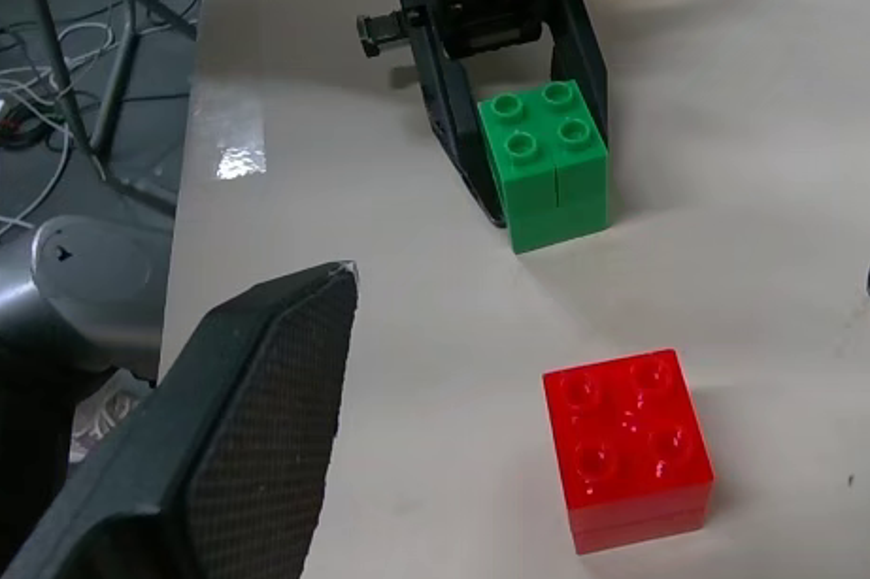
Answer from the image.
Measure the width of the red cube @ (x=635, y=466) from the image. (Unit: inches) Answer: 1 in
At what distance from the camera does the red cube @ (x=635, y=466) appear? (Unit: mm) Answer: 149 mm
